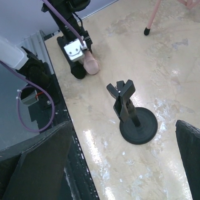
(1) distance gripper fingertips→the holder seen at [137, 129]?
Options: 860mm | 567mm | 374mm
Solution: 374mm
